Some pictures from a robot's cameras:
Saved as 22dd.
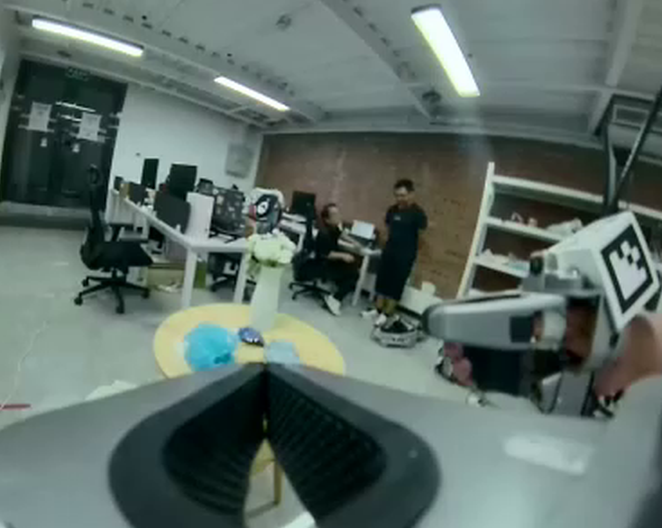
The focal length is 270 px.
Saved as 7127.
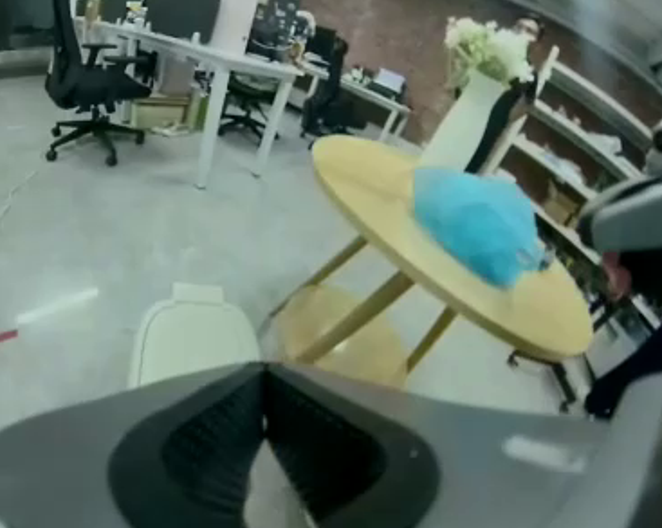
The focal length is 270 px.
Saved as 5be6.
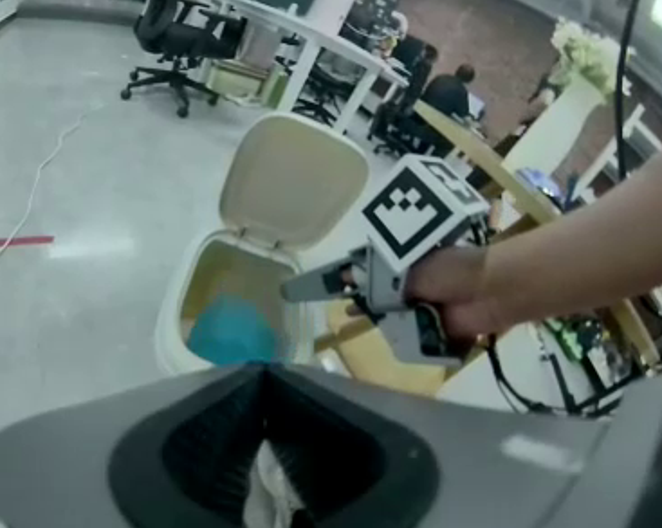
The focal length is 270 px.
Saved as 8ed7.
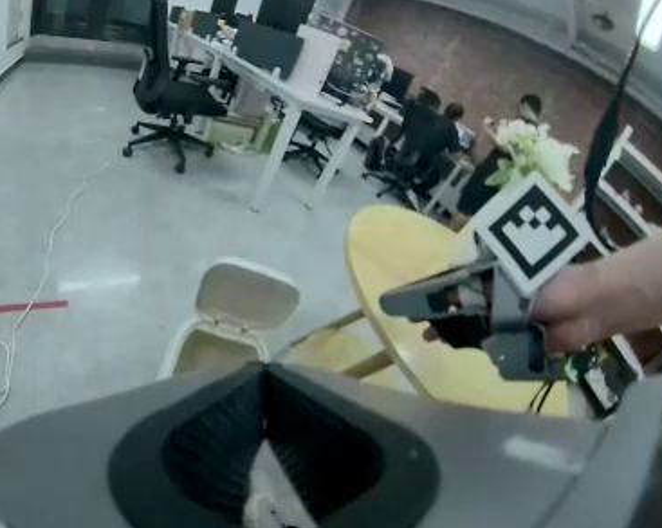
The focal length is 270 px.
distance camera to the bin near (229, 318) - 1.9 ft
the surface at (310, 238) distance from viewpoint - 5.7 ft
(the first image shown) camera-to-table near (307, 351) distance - 2.9 ft
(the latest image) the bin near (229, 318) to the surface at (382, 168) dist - 10.8 ft
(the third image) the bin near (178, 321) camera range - 1.0 ft
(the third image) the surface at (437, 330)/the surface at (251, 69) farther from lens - The surface at (251, 69)
